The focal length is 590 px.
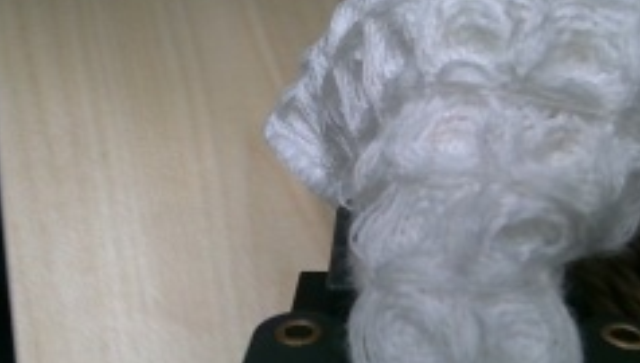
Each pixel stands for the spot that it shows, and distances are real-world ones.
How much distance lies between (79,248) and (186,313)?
0.034m

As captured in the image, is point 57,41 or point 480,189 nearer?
point 480,189

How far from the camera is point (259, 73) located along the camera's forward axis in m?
0.189

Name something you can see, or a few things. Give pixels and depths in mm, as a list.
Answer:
- white knitted cloth [474,208]: 64 mm

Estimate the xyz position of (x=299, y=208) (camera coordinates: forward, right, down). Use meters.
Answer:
(0.167, -0.005, 0.008)

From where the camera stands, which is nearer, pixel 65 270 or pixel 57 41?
pixel 65 270

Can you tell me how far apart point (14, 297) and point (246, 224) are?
60 mm

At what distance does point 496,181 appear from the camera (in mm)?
64

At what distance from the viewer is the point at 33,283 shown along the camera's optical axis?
153 millimetres

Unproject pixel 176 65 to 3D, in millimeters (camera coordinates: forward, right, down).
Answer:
(189, -45, -36)

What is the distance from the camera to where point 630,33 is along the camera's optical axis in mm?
61

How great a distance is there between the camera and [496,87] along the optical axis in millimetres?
65

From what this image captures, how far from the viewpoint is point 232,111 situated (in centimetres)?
18.2

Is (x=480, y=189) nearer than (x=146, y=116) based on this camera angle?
Yes

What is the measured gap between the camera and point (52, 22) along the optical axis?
194 millimetres

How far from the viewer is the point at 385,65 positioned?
0.072 m

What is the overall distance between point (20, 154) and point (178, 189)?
45mm

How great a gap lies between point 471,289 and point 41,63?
0.166 metres
